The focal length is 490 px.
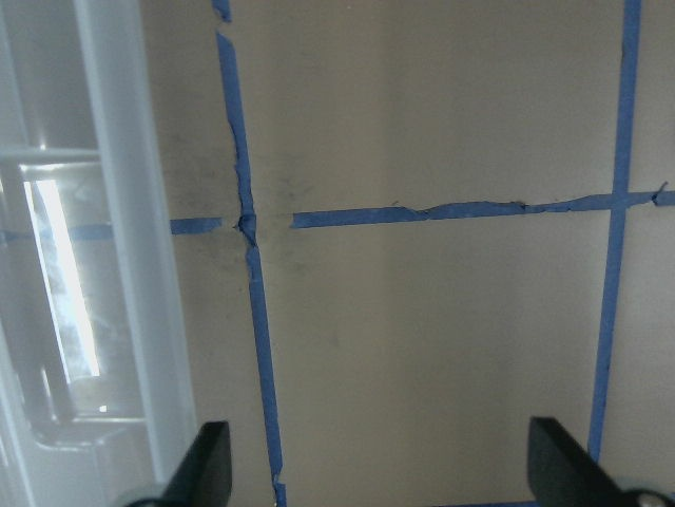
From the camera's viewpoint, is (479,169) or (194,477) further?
(479,169)

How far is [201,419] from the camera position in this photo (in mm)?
357

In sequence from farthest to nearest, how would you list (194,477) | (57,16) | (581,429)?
(581,429)
(57,16)
(194,477)

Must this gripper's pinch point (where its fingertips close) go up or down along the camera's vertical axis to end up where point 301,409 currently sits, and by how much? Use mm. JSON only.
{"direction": "down", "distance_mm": 56}

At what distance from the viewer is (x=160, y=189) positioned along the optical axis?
31.0 centimetres

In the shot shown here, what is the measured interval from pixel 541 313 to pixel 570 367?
49 millimetres

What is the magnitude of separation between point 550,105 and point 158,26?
238 mm

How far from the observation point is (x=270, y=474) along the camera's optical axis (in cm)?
37.2

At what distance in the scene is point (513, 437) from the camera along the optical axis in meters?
0.36

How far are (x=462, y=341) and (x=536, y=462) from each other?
0.671ft

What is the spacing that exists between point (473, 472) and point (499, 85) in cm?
28.2

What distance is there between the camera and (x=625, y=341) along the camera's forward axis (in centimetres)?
34.4

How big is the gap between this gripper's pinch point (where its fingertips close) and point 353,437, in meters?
0.22

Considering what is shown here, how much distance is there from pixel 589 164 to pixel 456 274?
108mm

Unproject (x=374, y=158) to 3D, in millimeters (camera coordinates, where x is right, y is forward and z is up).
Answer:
(19, 306, 57)

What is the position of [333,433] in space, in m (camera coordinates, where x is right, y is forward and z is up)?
(-0.007, 0.362, -0.136)

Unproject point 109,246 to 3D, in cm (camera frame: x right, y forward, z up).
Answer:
(-15.4, 32.0, 0.2)

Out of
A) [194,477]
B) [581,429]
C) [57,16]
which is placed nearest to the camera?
[194,477]

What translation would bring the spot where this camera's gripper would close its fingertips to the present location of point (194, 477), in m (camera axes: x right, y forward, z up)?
(-0.046, -0.046, 0.007)

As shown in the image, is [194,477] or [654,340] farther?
[654,340]

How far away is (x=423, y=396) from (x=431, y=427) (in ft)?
0.09

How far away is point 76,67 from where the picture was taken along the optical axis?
28.9 cm

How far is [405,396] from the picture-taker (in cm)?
35.4

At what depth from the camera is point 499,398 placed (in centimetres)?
35.5

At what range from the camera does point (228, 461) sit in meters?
0.14

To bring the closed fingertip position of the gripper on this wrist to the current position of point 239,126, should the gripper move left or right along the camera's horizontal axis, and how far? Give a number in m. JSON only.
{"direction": "left", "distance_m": 0.075}

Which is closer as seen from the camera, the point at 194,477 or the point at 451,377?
the point at 194,477
